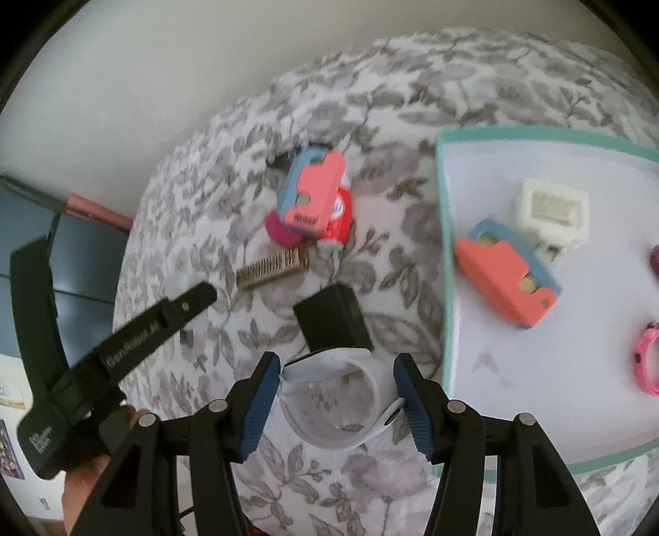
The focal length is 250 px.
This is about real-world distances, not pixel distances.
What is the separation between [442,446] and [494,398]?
0.329 ft

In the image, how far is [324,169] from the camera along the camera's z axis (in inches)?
7.13

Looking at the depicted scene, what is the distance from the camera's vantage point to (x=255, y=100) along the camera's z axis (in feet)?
1.173

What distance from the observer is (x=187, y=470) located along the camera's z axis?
0.848 ft

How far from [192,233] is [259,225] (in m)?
0.161

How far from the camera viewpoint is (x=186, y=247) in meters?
0.344

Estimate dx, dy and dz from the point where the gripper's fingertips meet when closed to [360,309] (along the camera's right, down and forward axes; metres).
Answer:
(0.018, -0.023, 0.059)

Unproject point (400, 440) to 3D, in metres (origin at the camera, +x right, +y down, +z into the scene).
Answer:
(0.047, 0.107, 0.154)

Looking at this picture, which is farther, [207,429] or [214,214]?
[214,214]

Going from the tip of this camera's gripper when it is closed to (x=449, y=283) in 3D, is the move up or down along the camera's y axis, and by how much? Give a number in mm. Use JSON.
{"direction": "up", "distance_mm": 41}

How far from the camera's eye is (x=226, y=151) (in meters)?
0.354

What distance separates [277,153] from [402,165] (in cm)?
16.7

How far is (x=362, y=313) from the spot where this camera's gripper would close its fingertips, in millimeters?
65

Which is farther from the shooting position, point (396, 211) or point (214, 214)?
point (214, 214)

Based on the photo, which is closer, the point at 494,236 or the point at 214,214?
the point at 494,236

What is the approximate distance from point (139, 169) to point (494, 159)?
3.559 ft

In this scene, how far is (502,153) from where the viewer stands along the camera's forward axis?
0.145m

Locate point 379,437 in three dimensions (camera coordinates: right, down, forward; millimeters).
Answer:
(33, 107, 161)

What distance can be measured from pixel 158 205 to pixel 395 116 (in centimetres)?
56.8

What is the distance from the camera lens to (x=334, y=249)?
20.6 centimetres

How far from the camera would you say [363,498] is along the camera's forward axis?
153 millimetres

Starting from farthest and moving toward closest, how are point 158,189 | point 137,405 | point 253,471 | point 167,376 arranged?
point 158,189
point 137,405
point 167,376
point 253,471

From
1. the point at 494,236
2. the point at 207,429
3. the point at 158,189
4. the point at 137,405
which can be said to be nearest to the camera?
the point at 207,429

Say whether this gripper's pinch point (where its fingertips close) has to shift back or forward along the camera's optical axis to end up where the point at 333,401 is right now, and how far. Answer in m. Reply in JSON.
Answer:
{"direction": "forward", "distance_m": 0.056}

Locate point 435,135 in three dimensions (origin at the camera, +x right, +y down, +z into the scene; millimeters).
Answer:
(89, -137, 180)

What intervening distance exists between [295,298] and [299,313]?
42 mm

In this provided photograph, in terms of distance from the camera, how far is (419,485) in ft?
0.451
